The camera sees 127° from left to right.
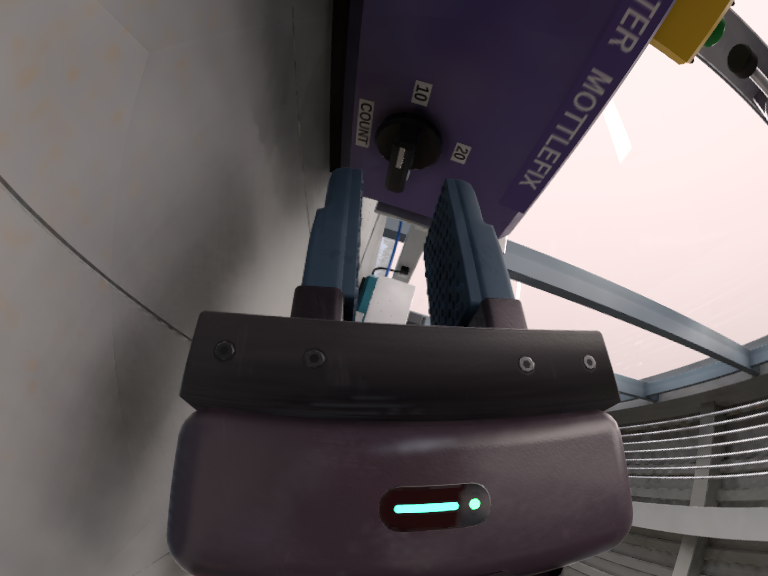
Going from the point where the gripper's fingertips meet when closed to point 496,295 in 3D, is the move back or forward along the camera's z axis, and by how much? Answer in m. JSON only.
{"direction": "back", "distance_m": 0.043}

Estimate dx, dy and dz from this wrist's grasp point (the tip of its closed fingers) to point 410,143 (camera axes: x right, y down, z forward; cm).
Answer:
(0.6, -2.9, 0.2)

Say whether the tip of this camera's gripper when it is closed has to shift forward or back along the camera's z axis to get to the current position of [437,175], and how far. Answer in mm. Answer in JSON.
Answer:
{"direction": "forward", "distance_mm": 44}

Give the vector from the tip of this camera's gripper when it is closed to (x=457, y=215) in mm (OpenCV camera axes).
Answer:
(18, 6, -25)

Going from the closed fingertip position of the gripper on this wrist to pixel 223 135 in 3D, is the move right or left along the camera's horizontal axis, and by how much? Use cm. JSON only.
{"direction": "left", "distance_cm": 4.9}

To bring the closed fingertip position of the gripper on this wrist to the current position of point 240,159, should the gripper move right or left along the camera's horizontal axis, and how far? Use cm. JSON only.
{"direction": "left", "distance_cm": 4.9}

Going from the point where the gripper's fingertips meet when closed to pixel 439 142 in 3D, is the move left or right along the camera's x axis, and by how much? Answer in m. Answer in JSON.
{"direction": "right", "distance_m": 0.020}

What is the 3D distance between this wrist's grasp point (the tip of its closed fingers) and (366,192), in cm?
8.0

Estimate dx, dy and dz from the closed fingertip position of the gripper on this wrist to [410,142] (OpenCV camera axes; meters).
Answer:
(0.006, -0.030, 0.002)

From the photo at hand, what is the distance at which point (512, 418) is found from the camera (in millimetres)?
63

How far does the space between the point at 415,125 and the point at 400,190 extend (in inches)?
1.24

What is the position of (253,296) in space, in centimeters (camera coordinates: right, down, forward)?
(-5.9, 0.4, 14.8)

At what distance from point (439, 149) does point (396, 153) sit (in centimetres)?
2.5

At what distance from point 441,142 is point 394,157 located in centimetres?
2.6

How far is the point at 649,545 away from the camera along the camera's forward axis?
7.564 ft

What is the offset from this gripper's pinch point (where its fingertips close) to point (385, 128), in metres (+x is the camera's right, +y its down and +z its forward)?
(-0.004, -0.042, 0.015)

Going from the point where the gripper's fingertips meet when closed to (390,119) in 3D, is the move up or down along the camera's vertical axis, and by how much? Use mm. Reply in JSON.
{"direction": "up", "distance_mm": 45}

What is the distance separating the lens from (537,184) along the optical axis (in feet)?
0.506

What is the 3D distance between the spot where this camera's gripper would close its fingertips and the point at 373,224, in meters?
0.514

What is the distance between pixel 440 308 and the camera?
0.109m
